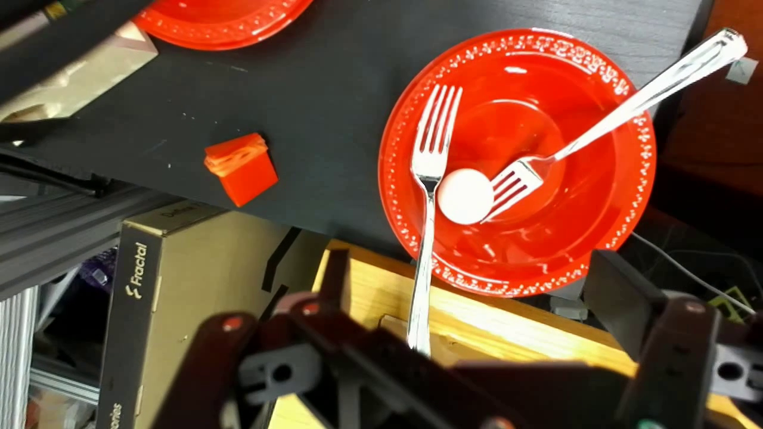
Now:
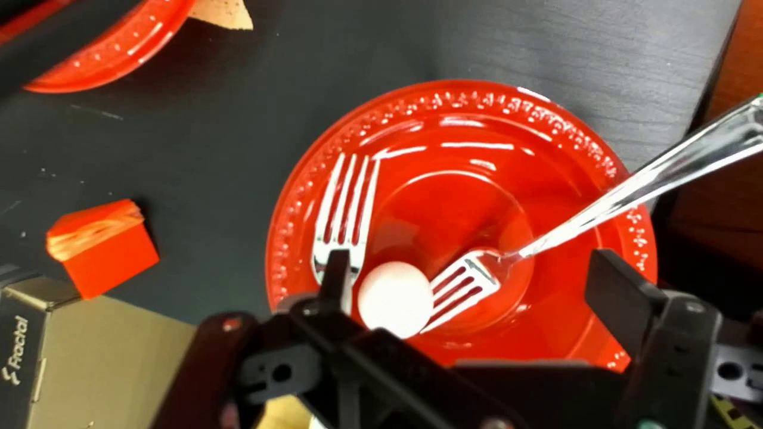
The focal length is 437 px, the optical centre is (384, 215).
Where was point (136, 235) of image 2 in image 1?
[264, 160]
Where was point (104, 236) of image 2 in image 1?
[246, 159]
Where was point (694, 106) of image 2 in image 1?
[682, 43]
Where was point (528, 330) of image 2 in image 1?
[560, 216]
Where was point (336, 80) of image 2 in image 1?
[414, 33]
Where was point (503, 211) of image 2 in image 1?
[543, 127]
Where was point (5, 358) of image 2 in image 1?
[128, 277]
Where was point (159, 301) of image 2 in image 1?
[277, 213]
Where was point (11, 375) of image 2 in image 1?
[133, 291]
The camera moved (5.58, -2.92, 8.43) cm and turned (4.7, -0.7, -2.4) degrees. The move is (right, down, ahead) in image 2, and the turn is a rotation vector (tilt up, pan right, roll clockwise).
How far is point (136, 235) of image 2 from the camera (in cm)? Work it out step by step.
In image 1: (264, 160)
Lens distortion: small
Corrected for the turn = (264, 160) rotated by (-4.7, 0.7, 2.4) degrees = (272, 191)
Shift in x = 272 − 136 = 136 px
Pixels from centre = 272 − 384 = -112 px
Depth = (focal length × move right − pixels from centre × move ahead) / shift = (437 × 5.58 − (-112) × 8.43) / 136 = (2438.46 − (-944.16)) / 136 = 3382.62 / 136 = 24.9 cm
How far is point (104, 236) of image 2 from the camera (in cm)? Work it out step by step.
In image 1: (246, 159)
Lens distortion: small
Corrected for the turn = (246, 159) rotated by (-4.7, 0.7, 2.4) degrees = (255, 190)
Shift in x = 255 − 104 = 151 px
Pixels from centre = 255 − 384 = -129 px
Depth = (focal length × move right − pixels from centre × move ahead) / shift = (437 × 5.58 − (-129) × 8.43) / 151 = (2438.46 − (-1087.47)) / 151 = 3525.93 / 151 = 23.4 cm
